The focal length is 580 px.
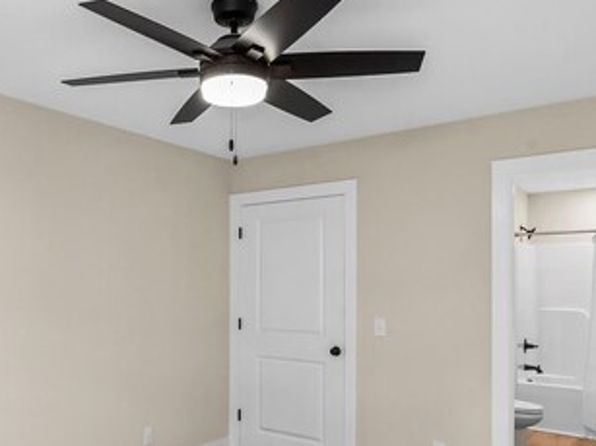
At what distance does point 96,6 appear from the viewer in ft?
5.36

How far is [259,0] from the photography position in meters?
2.14

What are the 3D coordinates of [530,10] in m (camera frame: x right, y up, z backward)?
(0.83, 0.77, -2.40)

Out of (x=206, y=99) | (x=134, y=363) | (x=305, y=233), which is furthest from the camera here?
(x=305, y=233)

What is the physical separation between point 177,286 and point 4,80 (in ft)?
6.13

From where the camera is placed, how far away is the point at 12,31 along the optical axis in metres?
2.28

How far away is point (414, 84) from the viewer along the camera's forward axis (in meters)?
3.15

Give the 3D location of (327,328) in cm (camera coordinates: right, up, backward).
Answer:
(19, -77, -421)

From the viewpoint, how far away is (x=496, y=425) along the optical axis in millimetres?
3501

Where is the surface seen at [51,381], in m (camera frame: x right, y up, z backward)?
(-1.43, -0.91, -3.09)

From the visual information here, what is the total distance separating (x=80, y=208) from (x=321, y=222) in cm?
173

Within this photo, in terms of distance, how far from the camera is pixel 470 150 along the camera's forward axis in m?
3.77

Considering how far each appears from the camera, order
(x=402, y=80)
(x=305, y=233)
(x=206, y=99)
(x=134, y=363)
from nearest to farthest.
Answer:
(x=206, y=99), (x=402, y=80), (x=134, y=363), (x=305, y=233)

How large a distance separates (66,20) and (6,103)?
3.43 feet

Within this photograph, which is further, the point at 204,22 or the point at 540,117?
the point at 540,117

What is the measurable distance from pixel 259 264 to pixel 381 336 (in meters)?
1.12

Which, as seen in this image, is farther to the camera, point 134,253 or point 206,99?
point 134,253

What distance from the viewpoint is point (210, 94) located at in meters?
2.07

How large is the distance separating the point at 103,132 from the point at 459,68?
2066mm

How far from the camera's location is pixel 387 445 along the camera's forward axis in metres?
3.85

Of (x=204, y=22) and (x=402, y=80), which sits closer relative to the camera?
(x=204, y=22)

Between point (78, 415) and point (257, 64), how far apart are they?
2.40 metres

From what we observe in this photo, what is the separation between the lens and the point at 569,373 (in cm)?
577
